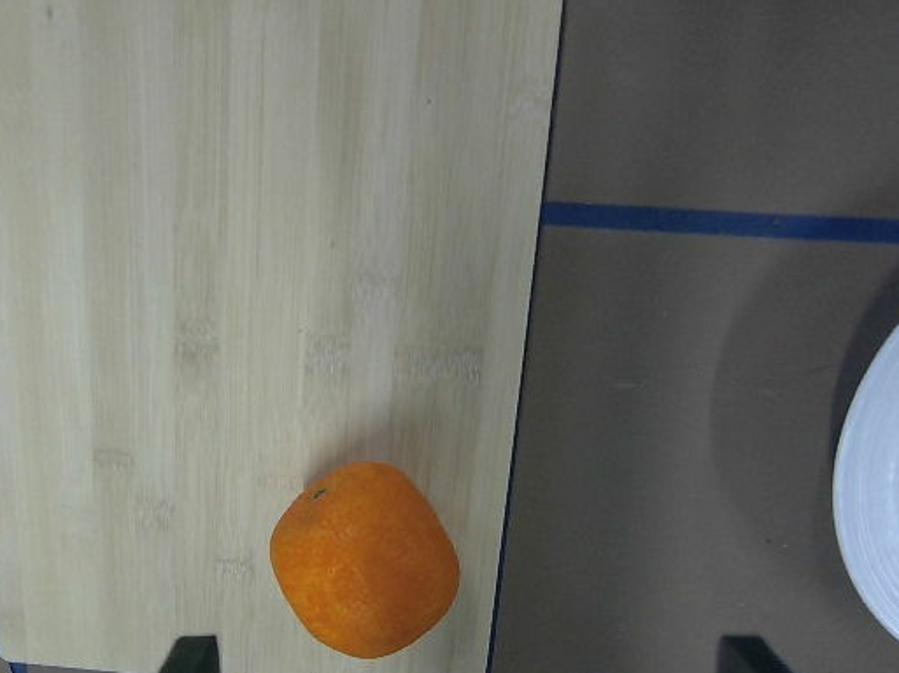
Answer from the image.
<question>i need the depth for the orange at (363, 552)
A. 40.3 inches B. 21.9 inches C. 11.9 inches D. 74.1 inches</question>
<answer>C. 11.9 inches</answer>
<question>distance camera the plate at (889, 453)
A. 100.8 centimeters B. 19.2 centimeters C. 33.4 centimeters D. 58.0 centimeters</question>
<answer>C. 33.4 centimeters</answer>
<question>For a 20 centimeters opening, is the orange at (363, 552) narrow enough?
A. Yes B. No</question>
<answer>A. Yes</answer>
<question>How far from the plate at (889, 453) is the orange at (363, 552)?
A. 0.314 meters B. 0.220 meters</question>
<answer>B. 0.220 meters</answer>
